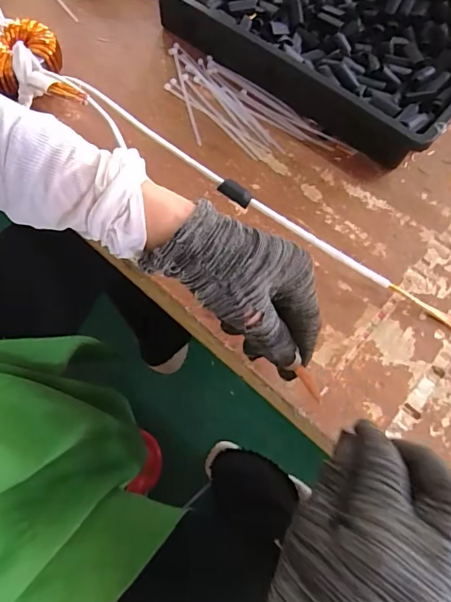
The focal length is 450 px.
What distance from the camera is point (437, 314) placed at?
1.384 ft

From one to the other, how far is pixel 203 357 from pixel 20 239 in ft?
1.843

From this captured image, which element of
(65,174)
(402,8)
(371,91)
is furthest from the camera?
(402,8)

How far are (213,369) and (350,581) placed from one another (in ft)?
2.863

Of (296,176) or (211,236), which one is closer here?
(211,236)

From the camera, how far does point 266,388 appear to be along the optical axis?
15.17 inches

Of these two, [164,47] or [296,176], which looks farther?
[164,47]

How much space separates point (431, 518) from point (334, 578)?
0.056 m

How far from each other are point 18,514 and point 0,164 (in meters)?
0.342

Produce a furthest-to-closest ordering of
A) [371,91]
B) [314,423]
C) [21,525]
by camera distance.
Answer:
1. [371,91]
2. [21,525]
3. [314,423]

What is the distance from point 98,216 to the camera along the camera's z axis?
0.856ft

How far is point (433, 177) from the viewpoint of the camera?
0.484 meters

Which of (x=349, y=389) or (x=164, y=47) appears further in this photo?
(x=164, y=47)

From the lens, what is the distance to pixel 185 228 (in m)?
0.254

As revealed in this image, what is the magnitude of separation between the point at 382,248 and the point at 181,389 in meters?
0.741

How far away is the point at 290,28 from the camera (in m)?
0.496

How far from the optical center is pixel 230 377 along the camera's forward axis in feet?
3.595

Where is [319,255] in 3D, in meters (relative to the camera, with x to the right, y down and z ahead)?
(0.085, -0.046, 0.428)

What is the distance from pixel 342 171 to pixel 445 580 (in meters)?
0.358

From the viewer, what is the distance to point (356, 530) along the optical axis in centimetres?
24.4

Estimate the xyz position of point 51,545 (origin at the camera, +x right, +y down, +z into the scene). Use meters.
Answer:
(-0.160, 0.218, 0.421)

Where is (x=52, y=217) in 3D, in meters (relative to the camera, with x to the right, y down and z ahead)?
(-0.113, -0.056, 0.280)

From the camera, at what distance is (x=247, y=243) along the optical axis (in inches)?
10.48
